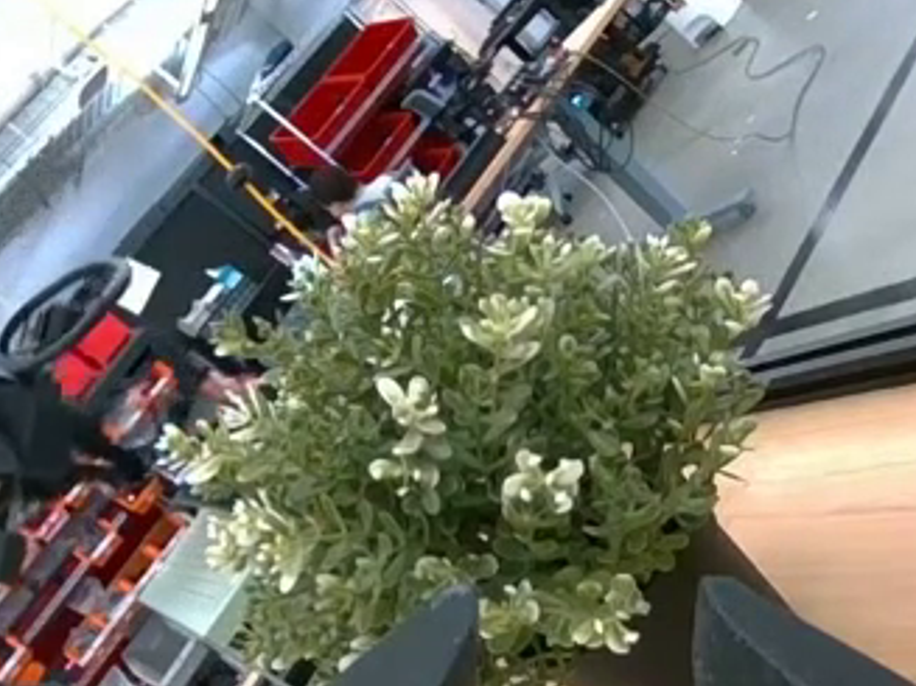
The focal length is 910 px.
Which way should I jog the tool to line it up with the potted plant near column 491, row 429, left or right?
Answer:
left
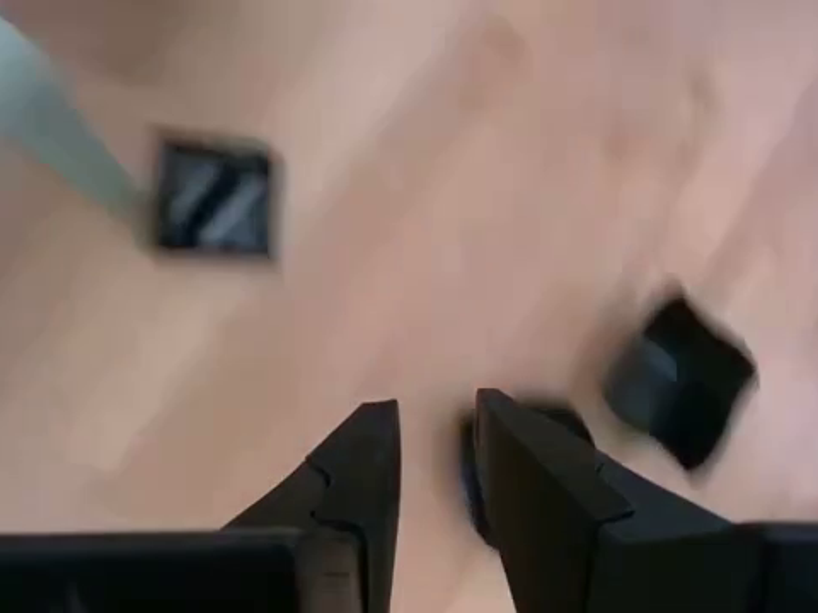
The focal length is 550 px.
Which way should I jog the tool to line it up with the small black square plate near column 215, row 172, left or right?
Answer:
left
